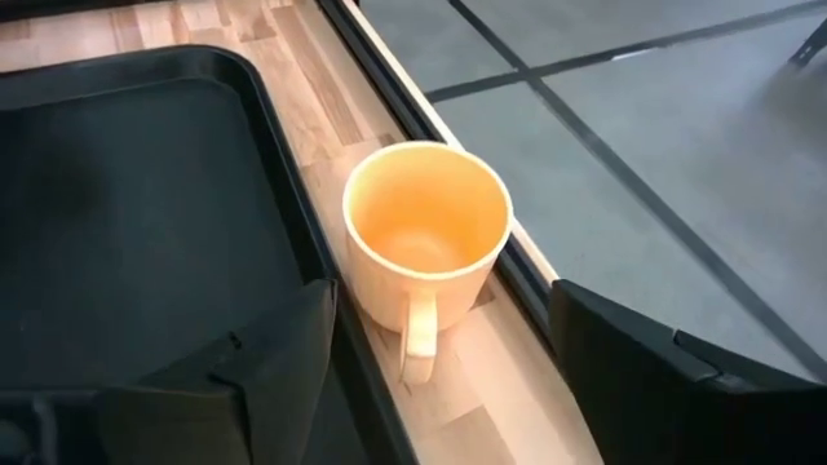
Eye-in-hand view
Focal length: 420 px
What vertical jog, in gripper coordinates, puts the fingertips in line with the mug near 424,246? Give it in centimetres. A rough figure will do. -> down by 6
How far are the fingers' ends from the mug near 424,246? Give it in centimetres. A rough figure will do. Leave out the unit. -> 19
